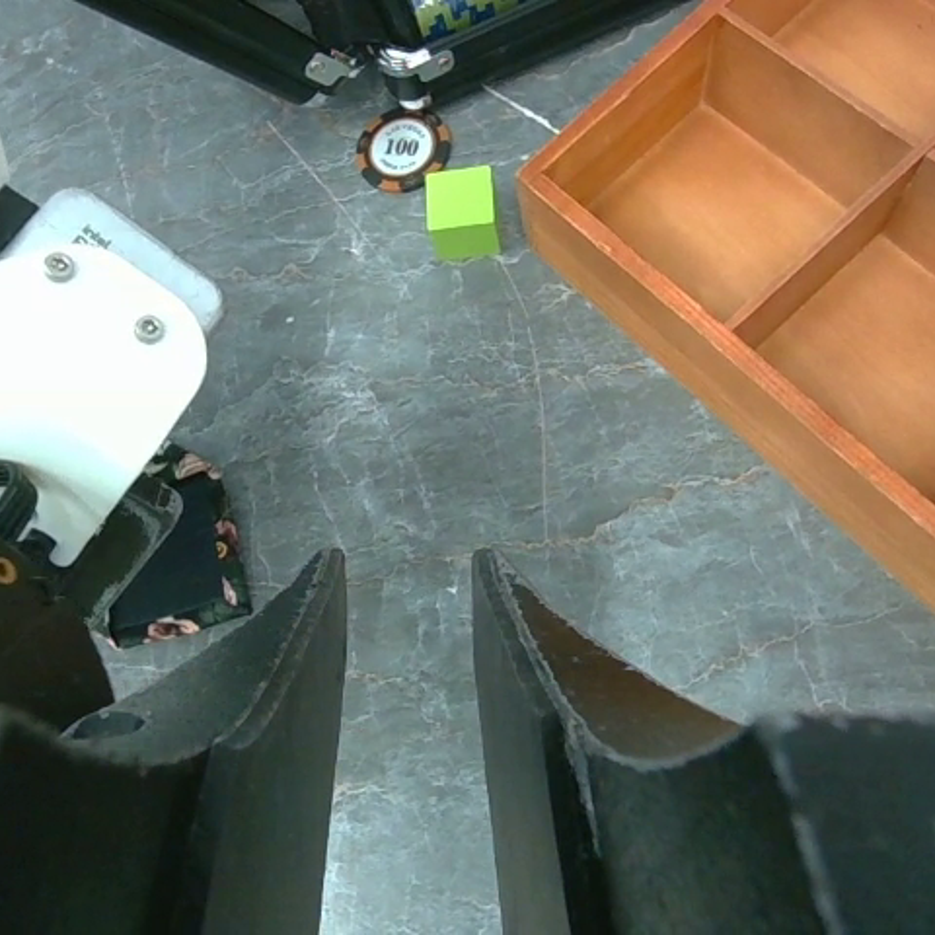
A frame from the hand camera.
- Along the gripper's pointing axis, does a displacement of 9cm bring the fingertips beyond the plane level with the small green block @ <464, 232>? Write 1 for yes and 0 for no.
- 0
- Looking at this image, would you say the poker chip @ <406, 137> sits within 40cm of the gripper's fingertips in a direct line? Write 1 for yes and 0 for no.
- 1
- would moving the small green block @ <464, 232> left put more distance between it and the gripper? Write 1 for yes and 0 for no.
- 0
